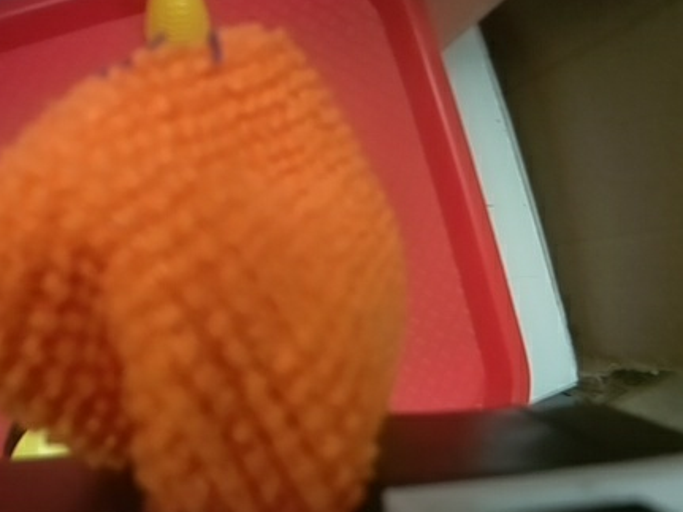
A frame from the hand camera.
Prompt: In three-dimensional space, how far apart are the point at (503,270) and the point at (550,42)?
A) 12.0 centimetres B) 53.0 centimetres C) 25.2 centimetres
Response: A

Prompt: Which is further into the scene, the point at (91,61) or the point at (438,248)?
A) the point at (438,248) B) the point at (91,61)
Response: A

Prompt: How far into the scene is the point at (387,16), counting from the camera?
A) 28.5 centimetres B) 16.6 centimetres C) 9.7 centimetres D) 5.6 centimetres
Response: A

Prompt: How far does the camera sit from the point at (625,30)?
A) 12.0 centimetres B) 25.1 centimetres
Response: B

